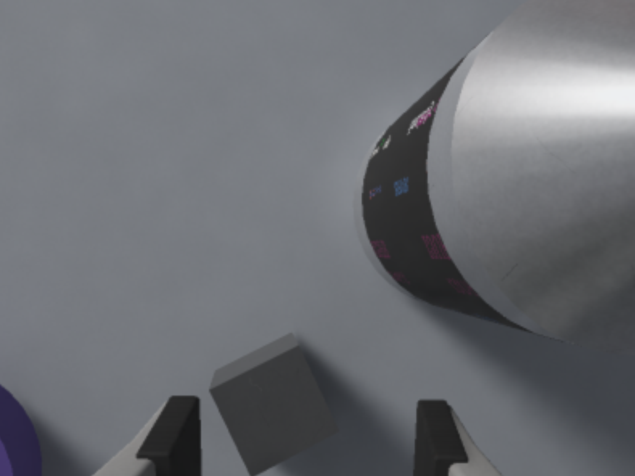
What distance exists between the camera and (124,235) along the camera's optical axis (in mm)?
171

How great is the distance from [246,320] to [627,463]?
0.134 meters

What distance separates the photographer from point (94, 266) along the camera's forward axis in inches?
6.70

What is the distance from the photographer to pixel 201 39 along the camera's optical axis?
0.175 meters

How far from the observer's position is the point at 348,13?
0.592 ft

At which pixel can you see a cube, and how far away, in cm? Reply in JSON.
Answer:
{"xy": [272, 404], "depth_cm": 15.0}

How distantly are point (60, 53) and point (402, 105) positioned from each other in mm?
103

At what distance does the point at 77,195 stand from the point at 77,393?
2.22 inches

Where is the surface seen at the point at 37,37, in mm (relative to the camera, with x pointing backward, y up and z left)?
(-170, 58, 80)

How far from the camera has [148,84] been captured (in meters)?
0.173

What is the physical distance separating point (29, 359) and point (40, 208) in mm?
43

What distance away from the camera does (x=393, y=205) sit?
128mm

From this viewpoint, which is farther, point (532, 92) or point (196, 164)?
point (196, 164)

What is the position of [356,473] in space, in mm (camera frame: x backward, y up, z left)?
(-177, -72, -12)

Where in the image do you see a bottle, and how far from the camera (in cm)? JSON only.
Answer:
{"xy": [627, 160], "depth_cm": 7.1}

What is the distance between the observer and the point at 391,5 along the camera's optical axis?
18.2cm

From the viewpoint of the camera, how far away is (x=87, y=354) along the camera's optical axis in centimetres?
16.9
